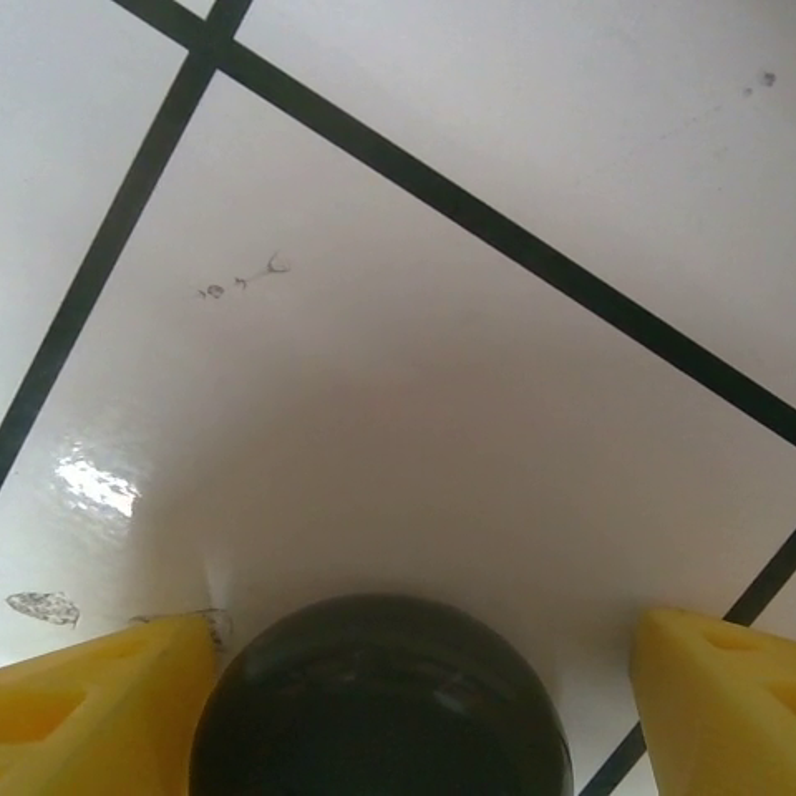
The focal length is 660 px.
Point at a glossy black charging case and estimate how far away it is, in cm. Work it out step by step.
Pixel: (375, 703)
Edge pixels: (213, 694), (546, 694)
Size in pixels = 546 − 213 = 333 px
Physical size ≈ 4.1 cm
Depth = focal length × physical size / size in pixels = 660 × 4.1 / 333 = 8.1 cm
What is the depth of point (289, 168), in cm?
8.1
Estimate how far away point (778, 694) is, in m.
0.068
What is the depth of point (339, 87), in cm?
7.9
